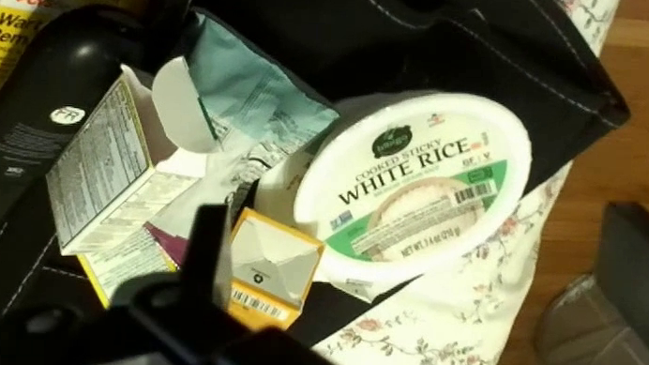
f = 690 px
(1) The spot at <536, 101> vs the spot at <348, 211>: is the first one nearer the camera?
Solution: No.
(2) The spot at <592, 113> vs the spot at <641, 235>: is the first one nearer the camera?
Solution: No.
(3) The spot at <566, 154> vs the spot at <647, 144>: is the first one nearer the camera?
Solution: Yes.
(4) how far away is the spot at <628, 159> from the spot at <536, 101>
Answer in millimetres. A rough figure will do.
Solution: It comes to 1843 mm.
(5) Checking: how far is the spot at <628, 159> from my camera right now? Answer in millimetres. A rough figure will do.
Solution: It's 2142 mm away.
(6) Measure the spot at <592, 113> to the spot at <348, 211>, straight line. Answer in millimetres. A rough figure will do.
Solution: That's roughly 196 mm.
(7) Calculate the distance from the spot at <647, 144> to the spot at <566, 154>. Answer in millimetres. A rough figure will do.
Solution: Roughly 1808 mm.
